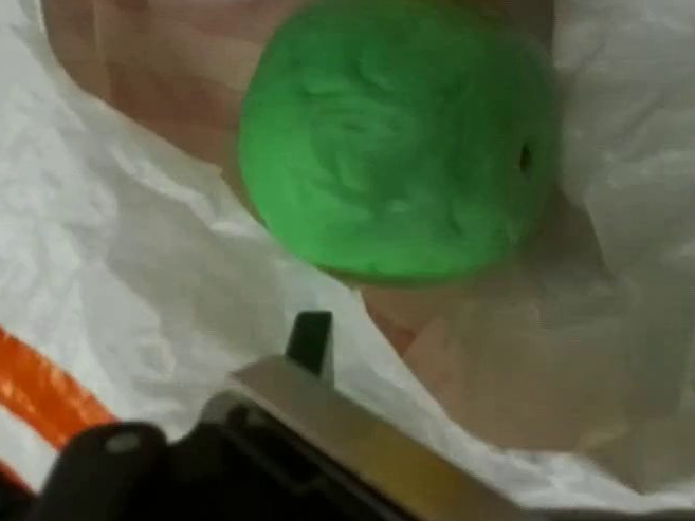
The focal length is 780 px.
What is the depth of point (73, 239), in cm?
19.1
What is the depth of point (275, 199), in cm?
17.2
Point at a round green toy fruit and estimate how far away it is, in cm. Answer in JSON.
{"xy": [400, 107], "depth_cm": 16.1}
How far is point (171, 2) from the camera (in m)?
0.261
